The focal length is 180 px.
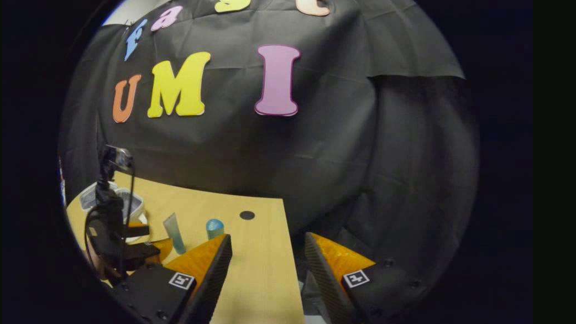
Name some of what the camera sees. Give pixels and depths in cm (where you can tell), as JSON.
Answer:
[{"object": "tube", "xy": [174, 234]}, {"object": "suitcase", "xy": [126, 201]}, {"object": "bottle", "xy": [214, 228], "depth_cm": 30.8}]

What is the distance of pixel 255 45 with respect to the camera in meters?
0.572

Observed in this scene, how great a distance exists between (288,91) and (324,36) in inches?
14.79

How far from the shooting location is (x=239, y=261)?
0.380 metres

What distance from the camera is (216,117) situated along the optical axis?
0.639 m

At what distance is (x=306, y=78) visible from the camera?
2.079ft

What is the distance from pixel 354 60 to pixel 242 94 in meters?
0.575

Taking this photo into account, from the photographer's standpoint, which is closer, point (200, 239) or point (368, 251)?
point (200, 239)

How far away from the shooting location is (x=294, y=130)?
2.287ft

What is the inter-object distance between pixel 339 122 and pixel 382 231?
642mm

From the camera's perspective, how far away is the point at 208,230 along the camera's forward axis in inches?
12.05

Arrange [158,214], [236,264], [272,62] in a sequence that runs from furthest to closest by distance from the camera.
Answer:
[272,62] > [158,214] > [236,264]

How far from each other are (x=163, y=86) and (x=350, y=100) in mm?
889

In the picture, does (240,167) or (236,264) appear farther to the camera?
(240,167)

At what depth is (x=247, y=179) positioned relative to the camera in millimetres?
741

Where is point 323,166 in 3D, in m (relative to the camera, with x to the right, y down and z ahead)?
(0.160, 0.024, 0.769)

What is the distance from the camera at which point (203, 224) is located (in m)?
0.503

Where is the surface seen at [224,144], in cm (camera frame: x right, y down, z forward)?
(-25.8, -8.1, 67.8)
